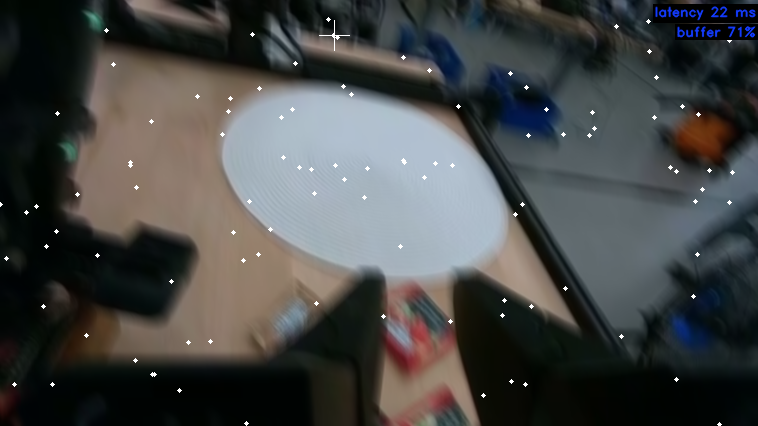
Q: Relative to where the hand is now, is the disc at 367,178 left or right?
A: left
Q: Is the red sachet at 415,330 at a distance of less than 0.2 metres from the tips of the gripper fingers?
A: No
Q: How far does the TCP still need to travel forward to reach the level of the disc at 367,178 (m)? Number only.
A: 0.361
